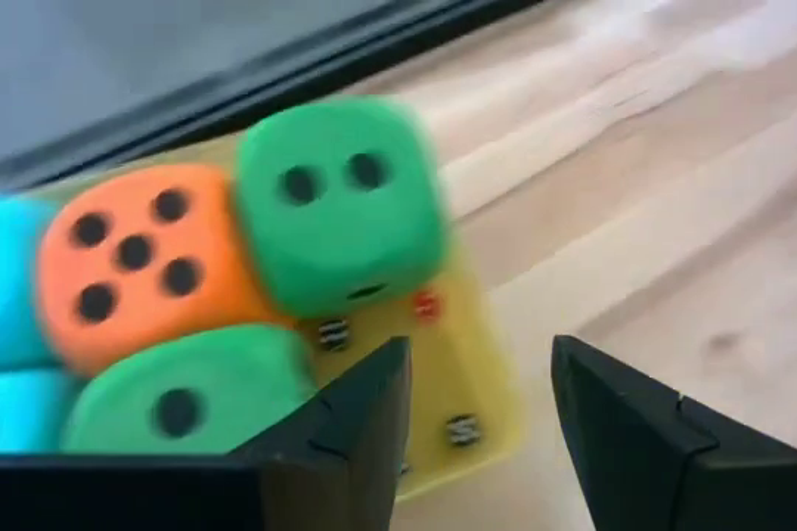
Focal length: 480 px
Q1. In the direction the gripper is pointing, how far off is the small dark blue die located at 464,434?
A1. approx. 9.9 cm

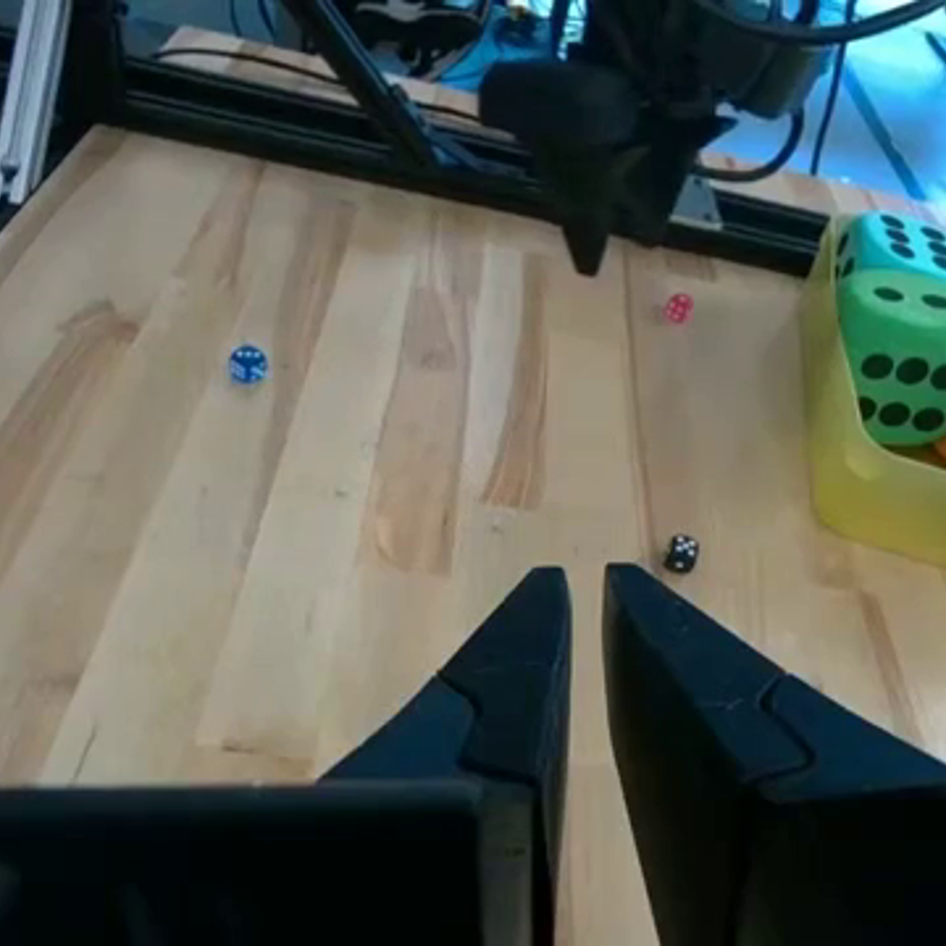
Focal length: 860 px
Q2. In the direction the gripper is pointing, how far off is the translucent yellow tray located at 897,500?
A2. approx. 32.0 cm

